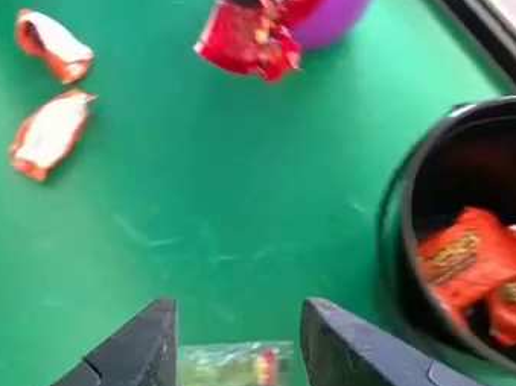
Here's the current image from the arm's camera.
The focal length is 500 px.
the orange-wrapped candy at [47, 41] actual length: 73 millimeters.
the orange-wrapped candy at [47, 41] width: 32 millimeters.
